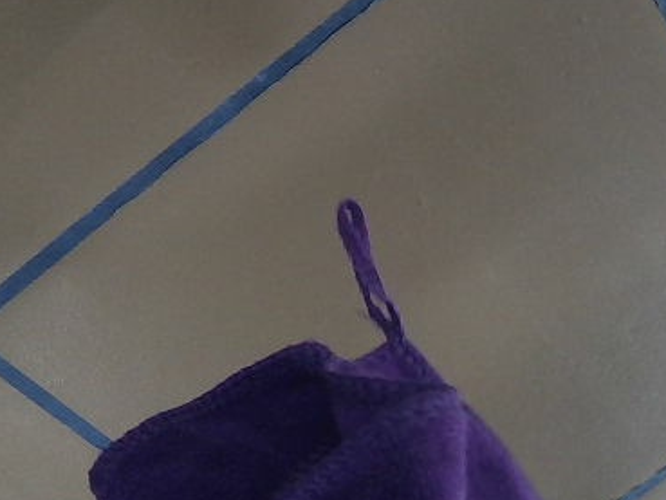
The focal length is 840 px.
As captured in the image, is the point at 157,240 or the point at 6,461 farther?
the point at 6,461

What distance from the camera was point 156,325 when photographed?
47.1cm

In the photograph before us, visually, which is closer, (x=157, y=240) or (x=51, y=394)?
(x=157, y=240)

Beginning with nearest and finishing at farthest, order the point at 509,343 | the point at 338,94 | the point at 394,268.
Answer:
1. the point at 338,94
2. the point at 394,268
3. the point at 509,343

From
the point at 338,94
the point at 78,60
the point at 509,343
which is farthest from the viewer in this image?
the point at 509,343

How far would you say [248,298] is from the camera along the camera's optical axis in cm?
47.1

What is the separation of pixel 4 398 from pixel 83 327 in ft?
0.206

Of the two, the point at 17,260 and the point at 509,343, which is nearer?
the point at 17,260

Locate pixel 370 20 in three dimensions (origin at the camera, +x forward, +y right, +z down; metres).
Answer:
(0.410, 0.019, -0.113)

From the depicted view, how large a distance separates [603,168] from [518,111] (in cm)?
6.5

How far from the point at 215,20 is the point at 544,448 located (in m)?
0.348

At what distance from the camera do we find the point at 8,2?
0.383 meters

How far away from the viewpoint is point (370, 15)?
0.408 meters

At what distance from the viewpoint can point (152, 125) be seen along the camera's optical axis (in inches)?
16.47

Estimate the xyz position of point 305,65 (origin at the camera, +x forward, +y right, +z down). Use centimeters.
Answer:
(41.6, -1.3, -9.2)

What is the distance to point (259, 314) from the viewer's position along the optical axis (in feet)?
1.566

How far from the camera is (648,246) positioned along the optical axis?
495 mm

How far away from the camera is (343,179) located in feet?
1.465

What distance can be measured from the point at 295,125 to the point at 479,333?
6.89 inches

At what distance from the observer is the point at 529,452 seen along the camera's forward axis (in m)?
0.556

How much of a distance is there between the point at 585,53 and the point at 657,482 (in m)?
0.324

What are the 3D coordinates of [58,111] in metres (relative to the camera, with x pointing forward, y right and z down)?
(0.409, -0.132, -0.067)

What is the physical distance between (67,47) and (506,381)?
0.320m
